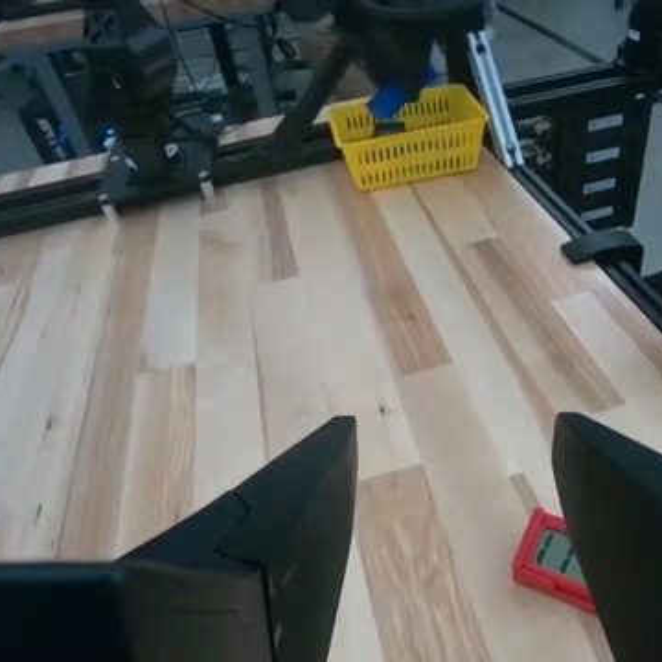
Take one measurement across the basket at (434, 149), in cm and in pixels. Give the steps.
Actual span ≈ 15.0 cm
Edges: (340, 150), (486, 121)
Span in the image = √((486 − 340)² + (150 − 121)²) = 149 px
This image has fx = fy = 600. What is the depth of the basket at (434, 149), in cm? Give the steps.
Distance = focal length × actual span / span in the image = 600 × 15.0 / 149 = 60.4 cm
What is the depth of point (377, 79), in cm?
54.9
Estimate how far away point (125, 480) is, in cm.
36.6
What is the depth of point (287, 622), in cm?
6.4
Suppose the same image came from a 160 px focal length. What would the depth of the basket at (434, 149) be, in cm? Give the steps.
Distance = focal length × actual span / span in the image = 160 × 15.0 / 149 = 16.1 cm
